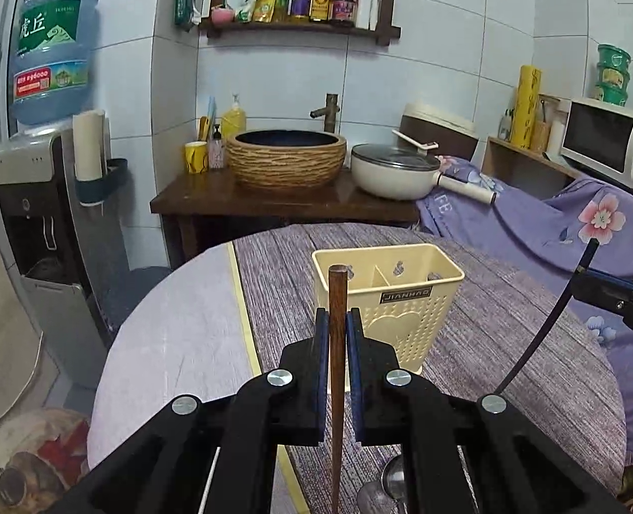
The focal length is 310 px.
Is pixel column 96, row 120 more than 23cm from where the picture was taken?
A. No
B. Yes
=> B
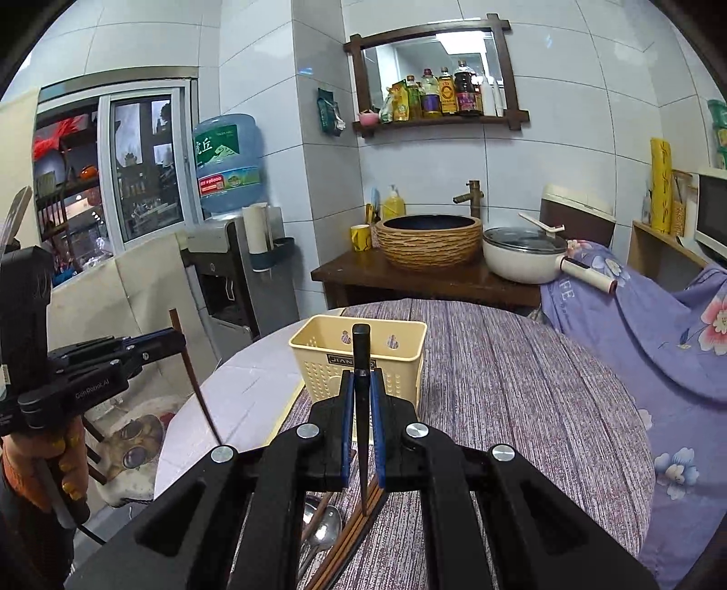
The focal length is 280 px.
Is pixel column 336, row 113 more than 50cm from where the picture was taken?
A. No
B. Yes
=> B
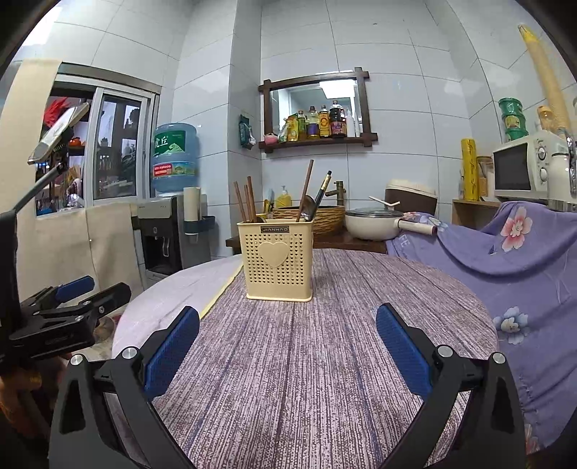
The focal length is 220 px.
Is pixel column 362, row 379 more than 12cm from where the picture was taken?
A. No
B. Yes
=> B
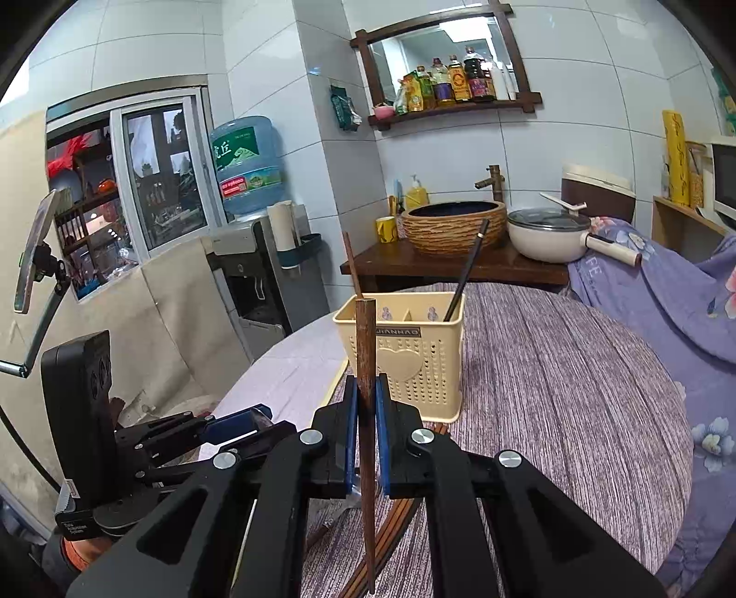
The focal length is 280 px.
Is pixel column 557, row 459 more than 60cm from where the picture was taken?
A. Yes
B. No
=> B
